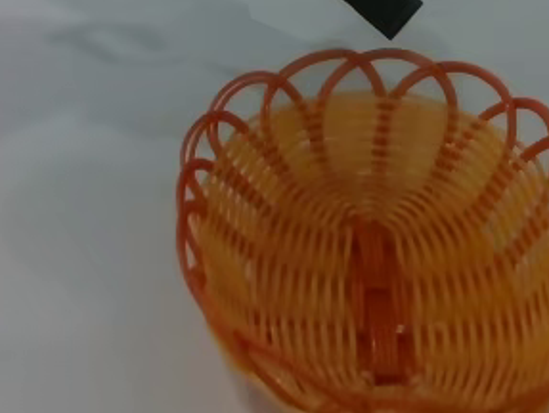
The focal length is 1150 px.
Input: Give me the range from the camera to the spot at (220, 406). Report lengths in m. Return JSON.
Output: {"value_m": 0.326}
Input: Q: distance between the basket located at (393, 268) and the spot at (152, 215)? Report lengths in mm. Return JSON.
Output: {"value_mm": 91}
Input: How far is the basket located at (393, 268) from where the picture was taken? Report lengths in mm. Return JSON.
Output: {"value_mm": 365}
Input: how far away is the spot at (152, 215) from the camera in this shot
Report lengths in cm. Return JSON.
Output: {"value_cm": 40.5}
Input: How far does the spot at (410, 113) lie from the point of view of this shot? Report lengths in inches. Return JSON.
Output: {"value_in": 15.6}
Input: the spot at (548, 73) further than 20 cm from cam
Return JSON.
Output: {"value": true}
